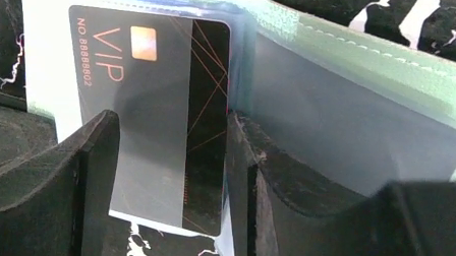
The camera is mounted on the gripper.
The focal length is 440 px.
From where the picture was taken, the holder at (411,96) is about 4.6 inches away.
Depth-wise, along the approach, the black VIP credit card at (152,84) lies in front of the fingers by 0.3 inches.
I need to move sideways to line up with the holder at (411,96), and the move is 2.6 inches to the right.
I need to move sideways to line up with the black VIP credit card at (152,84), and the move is 0.2 inches to the left.
